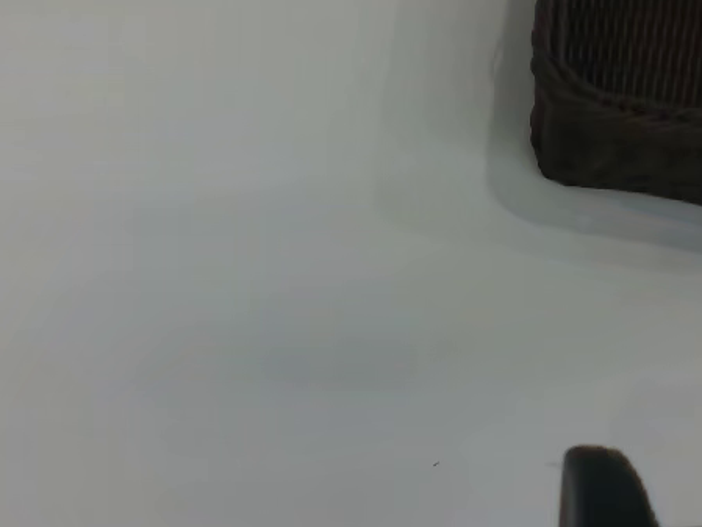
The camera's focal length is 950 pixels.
Checking: how far is the surface at (189,457) from my camera right now?
Answer:
18.7in
The surface at (344,168) or the surface at (89,463): which one is farther away from the camera?
Answer:
The surface at (344,168)
Between the surface at (671,146) and the surface at (385,52), how much farther out is the latter?
Answer:
5.1in
How far is the surface at (344,168) to the surface at (89,463)?
Answer:
8.3in
is the surface at (576,53) closer than 50in to the camera
Answer yes or no.
Answer:
Yes
What distance separates the surface at (504,429) from the camera?
Answer:
19.0in
